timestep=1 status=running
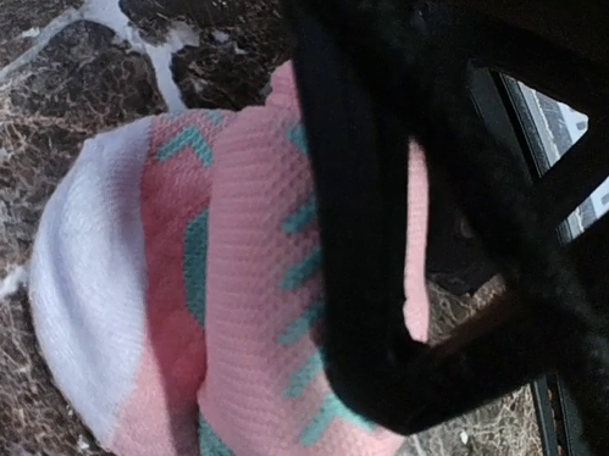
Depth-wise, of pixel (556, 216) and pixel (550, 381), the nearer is pixel (556, 216).
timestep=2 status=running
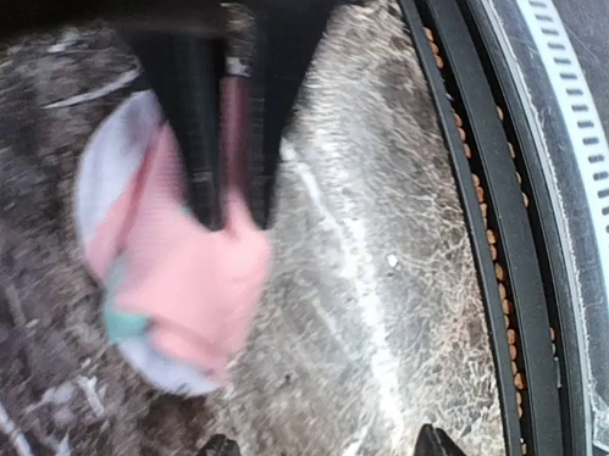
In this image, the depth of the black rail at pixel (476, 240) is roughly 189 mm.
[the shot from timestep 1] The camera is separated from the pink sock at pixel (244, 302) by 62 mm.
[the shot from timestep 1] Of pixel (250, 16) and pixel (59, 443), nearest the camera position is pixel (59, 443).
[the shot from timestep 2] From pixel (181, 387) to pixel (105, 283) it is 47 mm.
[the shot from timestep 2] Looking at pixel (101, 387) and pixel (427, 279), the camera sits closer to pixel (101, 387).
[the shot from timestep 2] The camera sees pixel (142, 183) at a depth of 137 mm.
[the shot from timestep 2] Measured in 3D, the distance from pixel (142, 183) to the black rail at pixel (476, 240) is 149 mm.
